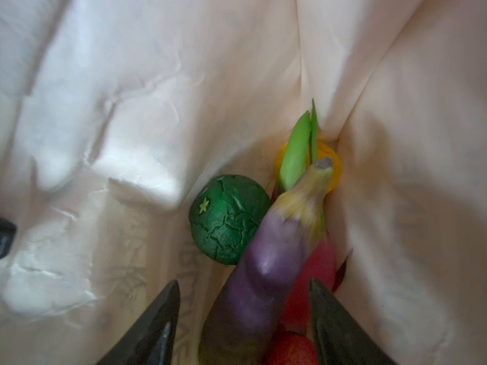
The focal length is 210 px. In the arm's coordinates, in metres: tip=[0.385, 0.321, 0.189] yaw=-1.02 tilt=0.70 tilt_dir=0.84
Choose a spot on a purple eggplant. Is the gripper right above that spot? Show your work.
Purple eggplant: at (241, 322)
Where the gripper would land: (250, 278)
Offset right in the picture: about -0.007 m
Offset up in the picture: about -0.025 m
Picture right, in the arm's axes = (cos(yaw), sin(yaw)) = (cos(-1.02), sin(-1.02)) = (0.523, -0.852)
Picture up, in the arm's axes = (-sin(yaw), cos(yaw)) = (0.852, 0.523)
Move = offset right * picture right + offset up * picture up = -0.007 * (0.523, -0.852) + (-0.025) * (0.852, 0.523) = (-0.025, -0.007) m
New position = tip + move = (0.385, 0.321) + (-0.025, -0.007) = (0.360, 0.314) m
Length of the move = sqrt((-0.025)^2 + (-0.007)^2) = 0.026 m
Lined up (within 0.02 m)? 0.026 >= 0.02, so no
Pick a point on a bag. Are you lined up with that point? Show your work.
Bag: at (113, 101)
Where the gripper would land: (250, 278)
Offset right in the picture: about -0.044 m
Offset up in the picture: about 0.077 m
Picture right, in the arm's axes = (cos(yaw), sin(yaw)) = (cos(-1.02), sin(-1.02)) = (0.523, -0.852)
Picture up, in the arm's axes = (-sin(yaw), cos(yaw)) = (0.852, 0.523)
Move = offset right * picture right + offset up * picture up = -0.044 * (0.523, -0.852) + 0.077 * (0.852, 0.523) = (0.043, 0.078) m
New position = tip + move = (0.385, 0.321) + (0.043, 0.078) = (0.428, 0.399) m
Length of the move = sqrt(0.043^2 + 0.078^2) = 0.089 m
Lined up (within 0.02 m)? 0.089 >= 0.02, so no
